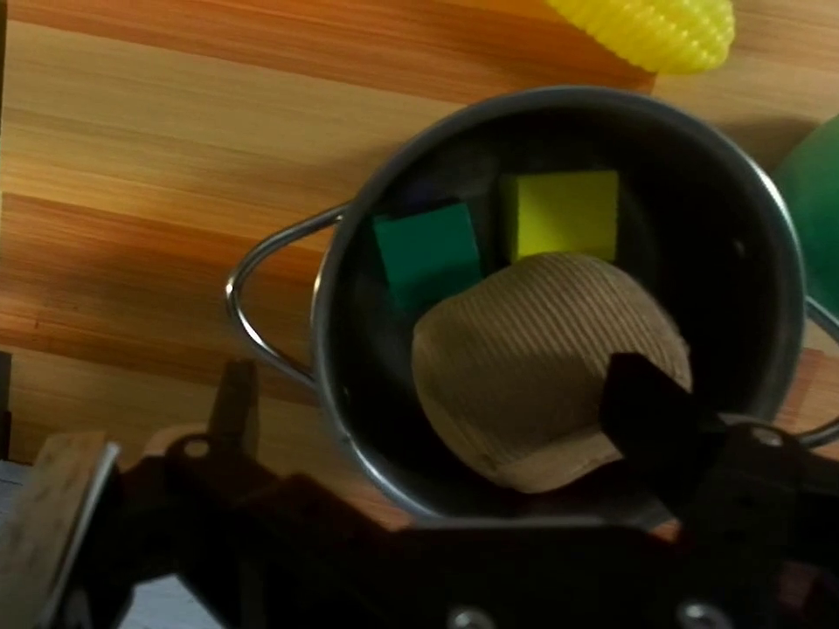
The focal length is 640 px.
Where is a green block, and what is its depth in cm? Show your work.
Location: (428, 249)
Edges: (383, 272), (476, 249)
Apparent span = √((476 − 383)² + (272 − 249)²) = 96 px
Actual span ≈ 2.9 cm
Depth = focal length × actual span ÷ apparent span = 640 × 2.9 ÷ 96 = 19.3 cm
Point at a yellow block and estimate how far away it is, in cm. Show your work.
Location: (566, 210)
Edges: (512, 217), (617, 216)
Apparent span = √((617 − 512)² + (217 − 216)²) = 105 px
Actual span ≈ 3.2 cm
Depth = focal length × actual span ÷ apparent span = 640 × 3.2 ÷ 105 = 19.5 cm
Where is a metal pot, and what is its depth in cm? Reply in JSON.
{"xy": [327, 307], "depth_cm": 18.0}
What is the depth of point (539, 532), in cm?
9.3
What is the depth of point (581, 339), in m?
0.17
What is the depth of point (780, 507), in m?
0.09
